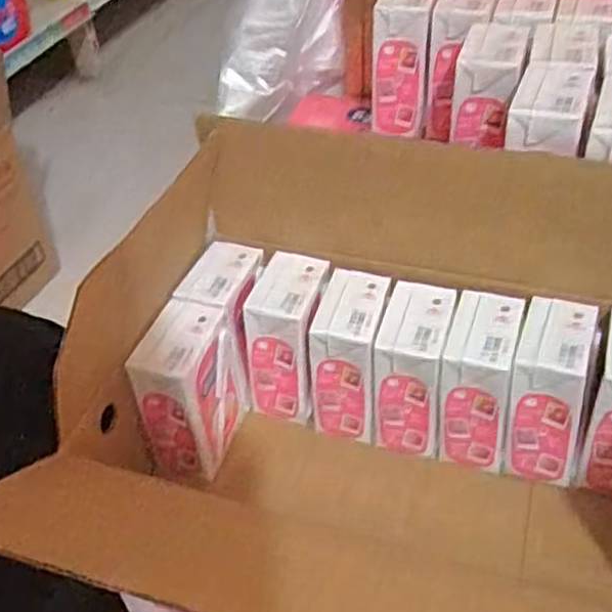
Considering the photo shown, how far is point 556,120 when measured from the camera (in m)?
0.433

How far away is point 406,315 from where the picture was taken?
487 millimetres

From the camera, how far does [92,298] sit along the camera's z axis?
387mm

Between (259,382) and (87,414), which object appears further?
(259,382)

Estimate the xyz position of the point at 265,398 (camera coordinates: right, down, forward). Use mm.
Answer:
(-30, 68, 546)

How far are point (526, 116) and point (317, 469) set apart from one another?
0.886 ft

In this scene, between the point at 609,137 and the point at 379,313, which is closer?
the point at 609,137

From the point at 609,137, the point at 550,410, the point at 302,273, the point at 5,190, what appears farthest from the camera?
the point at 5,190

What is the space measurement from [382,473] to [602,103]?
0.276m

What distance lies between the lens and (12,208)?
112.0 cm

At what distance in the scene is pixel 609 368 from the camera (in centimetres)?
43.7

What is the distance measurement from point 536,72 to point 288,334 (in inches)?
9.21

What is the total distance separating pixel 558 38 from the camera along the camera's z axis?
19.95 inches

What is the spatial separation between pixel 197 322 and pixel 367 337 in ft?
0.370

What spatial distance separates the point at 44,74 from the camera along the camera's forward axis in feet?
5.510

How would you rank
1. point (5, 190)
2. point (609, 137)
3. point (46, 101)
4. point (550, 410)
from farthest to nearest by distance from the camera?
point (46, 101) > point (5, 190) > point (550, 410) > point (609, 137)

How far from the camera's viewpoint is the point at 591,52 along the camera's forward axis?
489 mm

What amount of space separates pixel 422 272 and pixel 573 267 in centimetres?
9.7

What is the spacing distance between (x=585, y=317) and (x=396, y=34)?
0.855 feet

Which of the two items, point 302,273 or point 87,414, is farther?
point 302,273

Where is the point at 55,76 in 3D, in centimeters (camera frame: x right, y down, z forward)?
(-57.3, -52.6, 168.2)

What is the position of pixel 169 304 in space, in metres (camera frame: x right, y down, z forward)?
(-0.092, -0.001, 0.498)

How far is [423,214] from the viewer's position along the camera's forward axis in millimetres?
487
